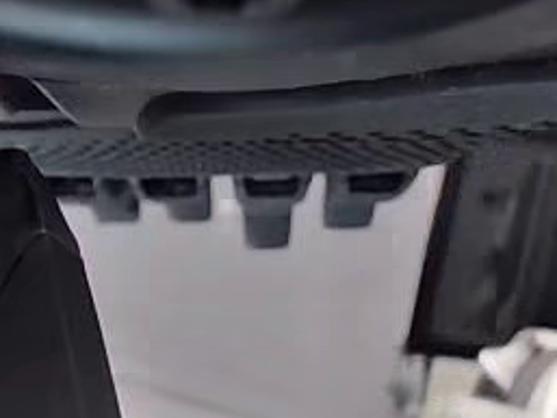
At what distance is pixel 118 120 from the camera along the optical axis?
0.229ft

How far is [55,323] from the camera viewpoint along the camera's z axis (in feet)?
0.204

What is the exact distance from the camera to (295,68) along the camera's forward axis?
0.054 meters

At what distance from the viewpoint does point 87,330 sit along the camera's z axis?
0.230ft

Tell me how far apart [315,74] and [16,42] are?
0.078 ft

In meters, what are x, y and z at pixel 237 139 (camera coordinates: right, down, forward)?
(-0.005, -0.008, 0.076)

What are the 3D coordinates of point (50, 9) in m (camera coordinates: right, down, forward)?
(-0.016, -0.014, 0.047)

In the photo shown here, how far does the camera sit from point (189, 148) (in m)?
0.083

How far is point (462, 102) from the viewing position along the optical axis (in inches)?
2.64

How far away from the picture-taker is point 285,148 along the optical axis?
8.2 cm

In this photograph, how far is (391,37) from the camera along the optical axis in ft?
0.173

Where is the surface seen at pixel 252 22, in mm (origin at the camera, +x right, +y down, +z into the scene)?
(-2, -14, 50)

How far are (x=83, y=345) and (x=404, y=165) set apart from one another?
0.154 ft

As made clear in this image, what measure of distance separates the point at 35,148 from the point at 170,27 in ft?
0.129

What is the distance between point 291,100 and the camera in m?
0.065
